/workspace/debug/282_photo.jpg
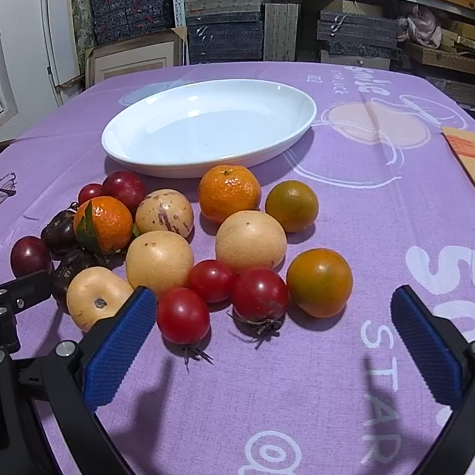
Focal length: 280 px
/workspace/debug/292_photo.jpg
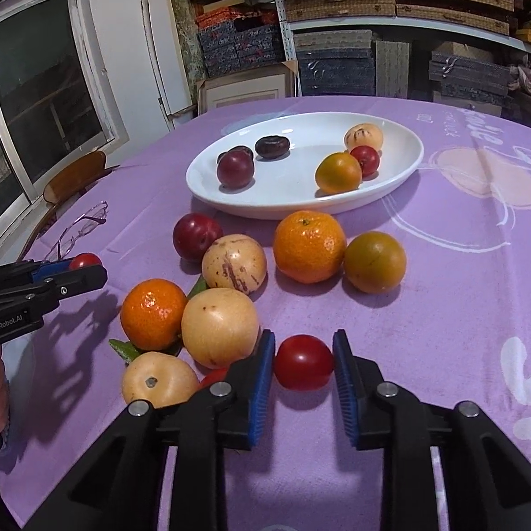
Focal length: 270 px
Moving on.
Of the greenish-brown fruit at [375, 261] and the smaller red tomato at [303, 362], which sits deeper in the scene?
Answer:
greenish-brown fruit
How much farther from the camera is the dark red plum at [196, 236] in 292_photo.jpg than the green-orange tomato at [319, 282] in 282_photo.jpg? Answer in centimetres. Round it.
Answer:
5
